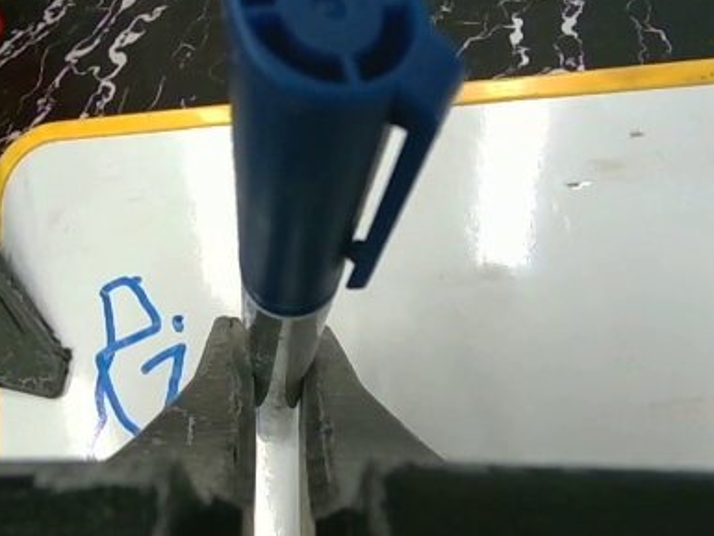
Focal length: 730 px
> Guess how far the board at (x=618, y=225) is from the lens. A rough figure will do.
Roughly 175 millimeters.
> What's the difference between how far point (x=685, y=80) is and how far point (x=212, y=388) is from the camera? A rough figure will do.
Just about 70 millimeters.
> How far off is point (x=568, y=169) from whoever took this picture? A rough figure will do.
178 millimeters or so.
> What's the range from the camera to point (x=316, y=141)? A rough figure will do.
Estimated at 53 millimeters.
